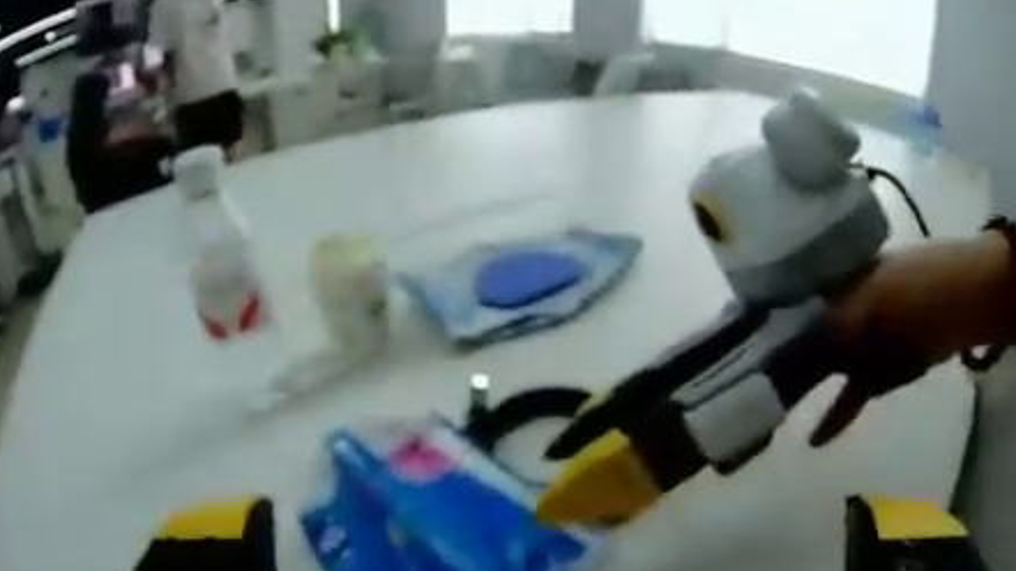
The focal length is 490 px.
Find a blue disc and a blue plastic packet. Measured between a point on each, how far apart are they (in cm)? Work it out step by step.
Blue disc: at (514, 279), depth ≈ 42.8 cm
Blue plastic packet: at (427, 533), depth ≈ 17.7 cm
Offset in the image plane ≈ 11.1 cm
Depth offset = 42.8 - 17.7 = 25.1 cm
Total distance = √(offset in the image plane² + depth offset²) = √(11.1² + 25.1²) = 27.4 cm
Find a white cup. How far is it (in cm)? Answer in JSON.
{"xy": [349, 263], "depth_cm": 32.1}
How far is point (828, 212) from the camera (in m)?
0.169
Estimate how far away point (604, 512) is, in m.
0.139
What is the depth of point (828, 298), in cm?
17.8
